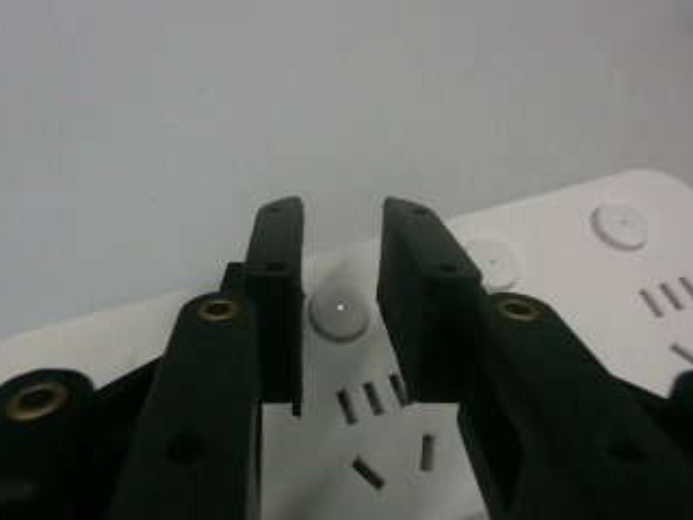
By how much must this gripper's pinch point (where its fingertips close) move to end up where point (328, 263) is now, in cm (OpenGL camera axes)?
(-0.6, 0.1, -1.0)

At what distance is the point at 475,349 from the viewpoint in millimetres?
77

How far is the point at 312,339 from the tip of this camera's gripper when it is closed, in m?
0.019

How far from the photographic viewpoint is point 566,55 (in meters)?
0.224

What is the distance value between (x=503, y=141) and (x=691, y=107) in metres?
0.091

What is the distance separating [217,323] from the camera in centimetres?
7.1

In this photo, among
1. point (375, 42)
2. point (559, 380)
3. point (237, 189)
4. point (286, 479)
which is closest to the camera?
point (559, 380)

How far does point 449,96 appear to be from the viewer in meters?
0.203

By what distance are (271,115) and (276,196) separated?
0.130ft

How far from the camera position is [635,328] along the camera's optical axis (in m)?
0.123

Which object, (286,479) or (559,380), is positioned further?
(286,479)

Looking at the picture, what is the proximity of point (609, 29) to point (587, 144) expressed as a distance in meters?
0.081

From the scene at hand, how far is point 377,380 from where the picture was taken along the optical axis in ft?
0.358

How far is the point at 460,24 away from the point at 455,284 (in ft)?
0.629

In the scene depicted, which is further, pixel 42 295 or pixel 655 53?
pixel 655 53

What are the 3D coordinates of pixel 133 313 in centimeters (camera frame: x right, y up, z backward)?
(-5.1, -1.3, -10.9)

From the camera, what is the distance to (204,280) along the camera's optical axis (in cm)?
15.0

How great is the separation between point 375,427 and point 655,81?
0.692 feet

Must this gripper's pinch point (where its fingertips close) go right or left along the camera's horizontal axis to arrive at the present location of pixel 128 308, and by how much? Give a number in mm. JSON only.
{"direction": "left", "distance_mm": 54}

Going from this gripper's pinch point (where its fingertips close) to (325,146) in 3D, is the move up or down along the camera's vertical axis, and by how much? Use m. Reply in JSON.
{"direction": "up", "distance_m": 0.046}

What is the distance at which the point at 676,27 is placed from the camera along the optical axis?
0.794 ft

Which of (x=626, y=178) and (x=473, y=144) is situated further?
(x=473, y=144)

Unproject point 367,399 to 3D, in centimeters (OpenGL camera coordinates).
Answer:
(0.4, -3.2, -10.7)

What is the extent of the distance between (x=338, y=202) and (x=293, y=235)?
82 millimetres

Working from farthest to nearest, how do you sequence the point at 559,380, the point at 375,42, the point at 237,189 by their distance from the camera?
the point at 375,42 > the point at 237,189 > the point at 559,380

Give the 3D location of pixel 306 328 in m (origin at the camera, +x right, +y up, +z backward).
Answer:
(-0.010, -0.016, -0.113)

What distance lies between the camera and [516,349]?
2.71 inches
